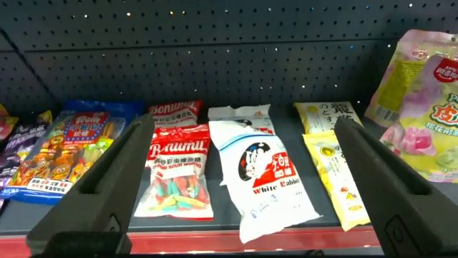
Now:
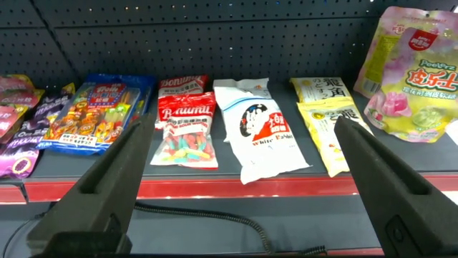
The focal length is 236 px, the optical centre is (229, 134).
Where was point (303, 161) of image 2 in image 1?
[312, 211]
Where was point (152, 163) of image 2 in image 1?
[136, 213]
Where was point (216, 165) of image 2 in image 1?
[211, 215]
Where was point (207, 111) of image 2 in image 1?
[200, 147]
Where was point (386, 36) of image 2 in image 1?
[404, 61]
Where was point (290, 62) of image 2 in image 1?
[294, 86]
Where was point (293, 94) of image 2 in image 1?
[297, 123]
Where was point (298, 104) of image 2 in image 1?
[304, 135]
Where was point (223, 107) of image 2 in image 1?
[219, 146]
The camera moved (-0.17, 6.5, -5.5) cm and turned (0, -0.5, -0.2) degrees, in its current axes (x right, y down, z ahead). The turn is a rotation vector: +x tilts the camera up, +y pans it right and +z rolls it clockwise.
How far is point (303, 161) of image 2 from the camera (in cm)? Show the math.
Match in image 1: (312, 211)
Lens distortion: small
Corrected for the turn = (312, 211) rotated by (0, 0.5, 0.2) degrees = (314, 212)
Parallax in y = 212 - 161 = 51 px
Pixels from centre = 212 - 134 = 78 px
Depth = (focal length × move down - pixels from centre × move ahead) / parallax = (236 × 6.5 - 78 × (-5.5)) / 51 = (1534 - (-429)) / 51 = 1963 / 51 = 38.5 cm
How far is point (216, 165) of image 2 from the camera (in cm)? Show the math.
Match in image 1: (211, 215)
Lens distortion: small
Corrected for the turn = (211, 215) rotated by (0, 0.5, 0.2) degrees = (213, 215)
Parallax in y = 215 - 165 = 50 px
Pixels from centre = 215 - 134 = 81 px
Depth = (focal length × move down - pixels from centre × move ahead) / parallax = (236 × 6.5 - 81 × (-5.5)) / 50 = (1534 - (-445.5)) / 50 = 1979.5 / 50 = 39.6 cm
